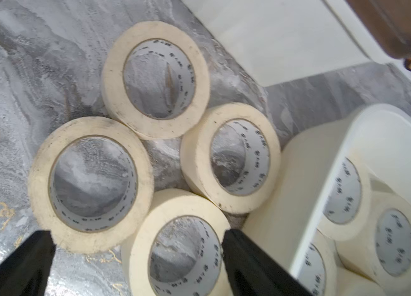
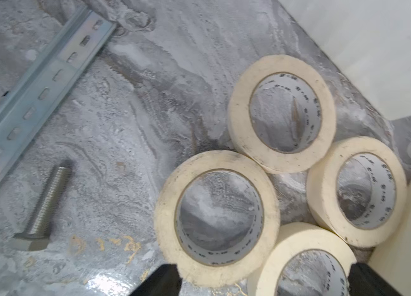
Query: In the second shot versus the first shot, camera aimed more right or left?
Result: Left
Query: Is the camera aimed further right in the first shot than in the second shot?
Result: Yes
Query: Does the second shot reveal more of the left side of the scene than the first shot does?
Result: Yes
